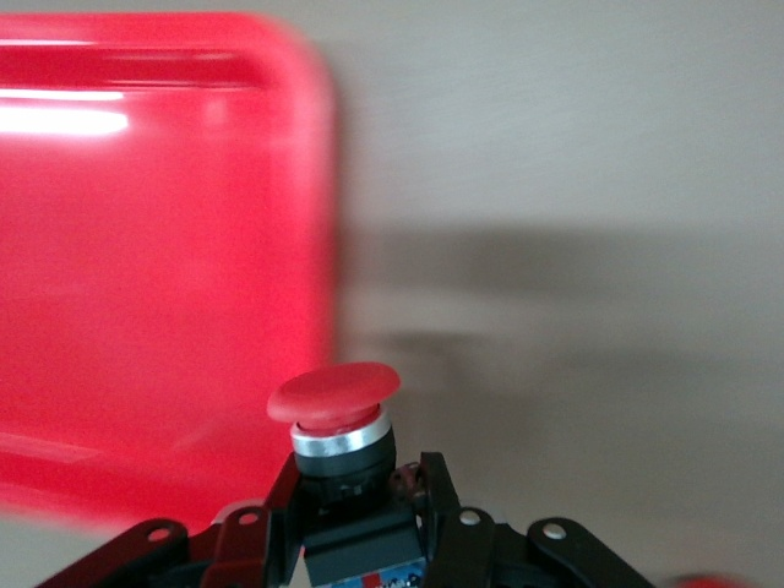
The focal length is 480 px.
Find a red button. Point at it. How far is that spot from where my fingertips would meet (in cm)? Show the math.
Where the fingertips would meet: at (366, 478), depth ≈ 16.4 cm
Red button: at (335, 398), depth ≈ 13.0 cm
Ahead = object depth - fingertip depth = 13.0 - 16.4 = -3.4 cm
Right of the fingertips ≈ -0.6 cm
Down from the fingertips ≈ -3.5 cm
Distance = sqrt(ahead^2 + right^2 + down^2) = sqrt((-3.4)^2 + (-0.6)^2 + (-3.5)^2) = 4.9 cm
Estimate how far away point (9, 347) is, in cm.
29.2
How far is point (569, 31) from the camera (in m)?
0.187
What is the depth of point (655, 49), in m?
0.182
